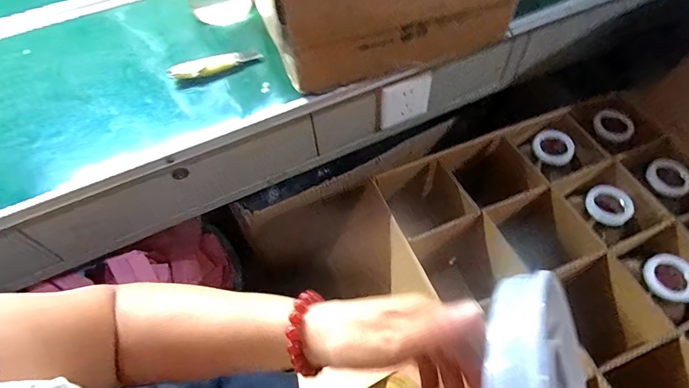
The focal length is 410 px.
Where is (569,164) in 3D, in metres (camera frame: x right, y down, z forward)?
(0.333, -0.044, 0.610)

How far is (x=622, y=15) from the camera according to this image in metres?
0.673

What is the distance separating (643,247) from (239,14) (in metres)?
0.648

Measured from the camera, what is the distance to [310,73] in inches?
18.47

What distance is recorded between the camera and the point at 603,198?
0.564m

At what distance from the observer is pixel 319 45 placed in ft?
1.457

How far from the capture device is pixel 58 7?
62.5cm

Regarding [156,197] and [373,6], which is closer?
[373,6]

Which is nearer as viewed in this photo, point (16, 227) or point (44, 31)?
point (16, 227)

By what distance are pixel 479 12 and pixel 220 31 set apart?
0.346m

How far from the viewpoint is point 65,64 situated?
56.5 centimetres

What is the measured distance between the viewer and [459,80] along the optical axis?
639 mm

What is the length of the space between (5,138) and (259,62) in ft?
1.024

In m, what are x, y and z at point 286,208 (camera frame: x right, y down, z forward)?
(-0.099, 0.025, 0.714)

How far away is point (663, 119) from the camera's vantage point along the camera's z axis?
0.627m

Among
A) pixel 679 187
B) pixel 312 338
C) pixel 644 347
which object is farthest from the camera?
pixel 679 187

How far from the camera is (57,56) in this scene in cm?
57.8

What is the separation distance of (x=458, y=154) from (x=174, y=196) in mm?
410

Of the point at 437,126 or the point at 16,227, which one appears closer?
the point at 16,227

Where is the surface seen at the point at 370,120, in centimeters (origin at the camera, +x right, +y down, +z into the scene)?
(3.9, -10.9, 61.4)

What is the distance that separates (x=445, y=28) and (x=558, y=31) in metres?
0.286

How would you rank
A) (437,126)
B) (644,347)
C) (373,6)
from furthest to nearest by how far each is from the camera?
(437,126) → (644,347) → (373,6)

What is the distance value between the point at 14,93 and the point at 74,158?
6.39 inches
